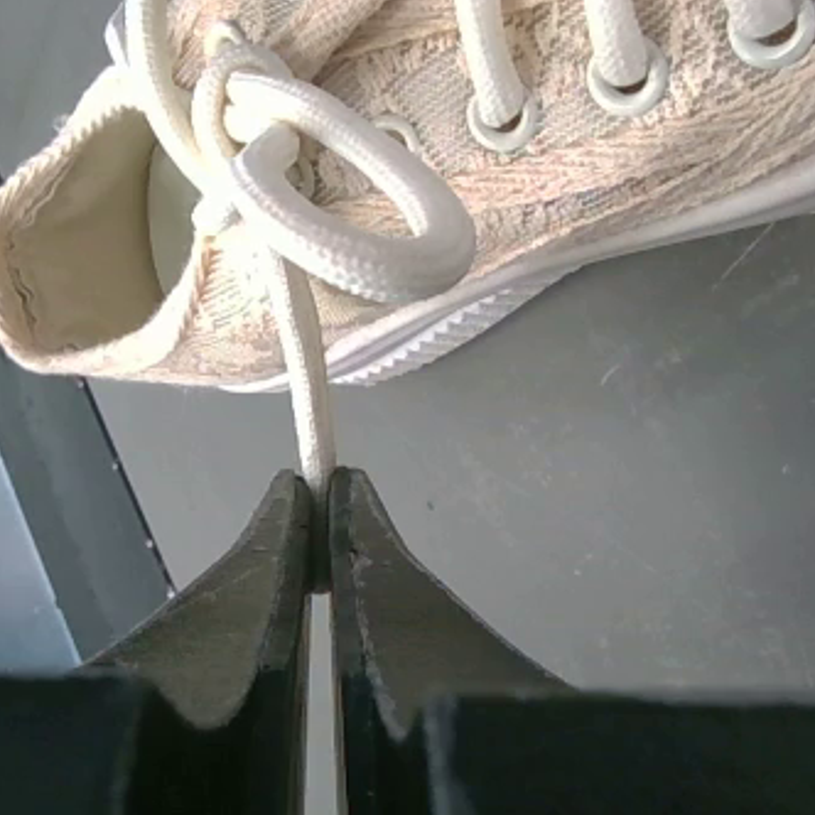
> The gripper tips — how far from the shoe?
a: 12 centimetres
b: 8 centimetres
b
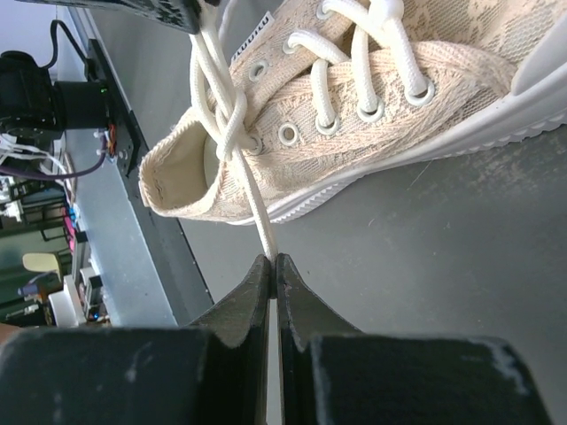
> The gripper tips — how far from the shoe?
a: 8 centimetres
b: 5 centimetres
a
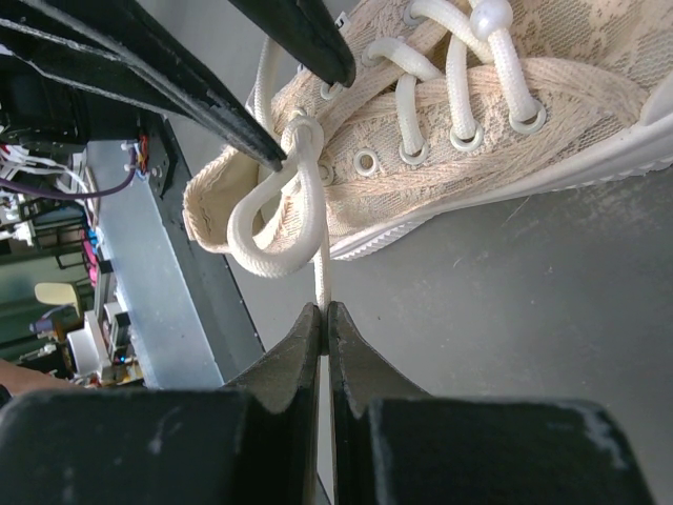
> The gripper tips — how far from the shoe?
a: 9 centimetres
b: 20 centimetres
a
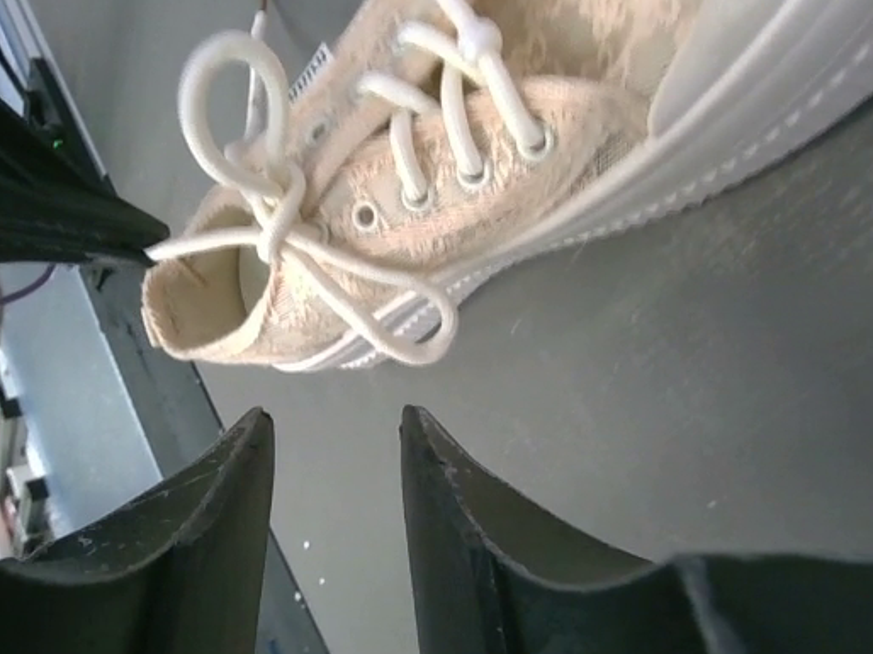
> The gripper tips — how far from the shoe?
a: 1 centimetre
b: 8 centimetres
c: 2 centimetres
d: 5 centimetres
b
